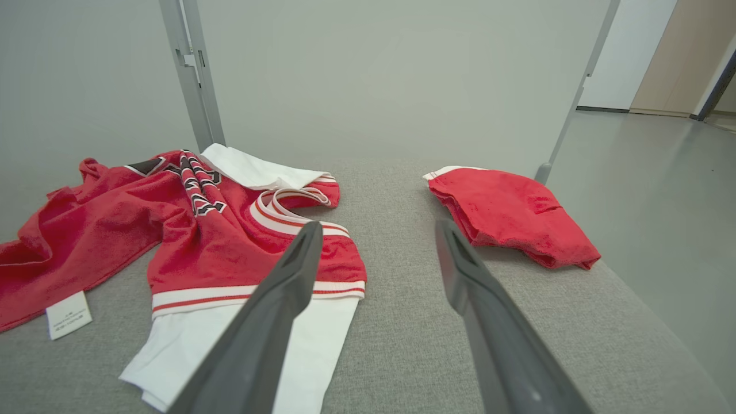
Operator: What's the camera depth reading for the smooth grey floor at column 661, row 190? [centimetres]
Robot: 174.6 centimetres
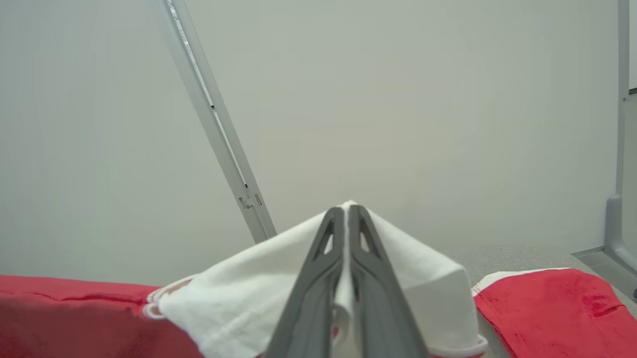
Operator: What's the camera depth reading for the folded garment at column 571, row 323? [centimetres]
Robot: 29.3 centimetres
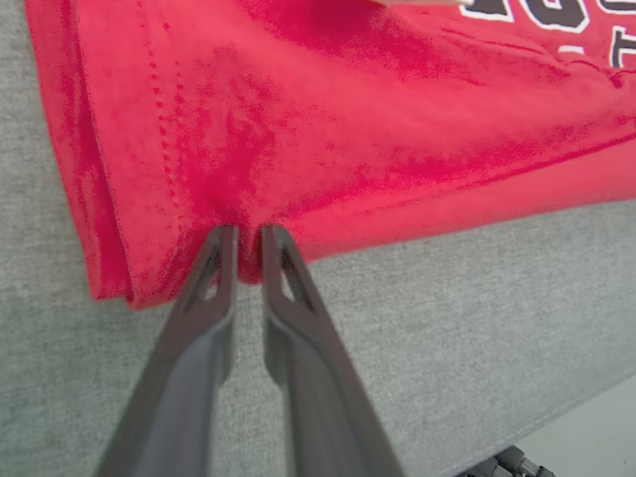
Operator: What's the camera depth reading for the garment at column 353, row 102? [centimetres]
Robot: 14.3 centimetres
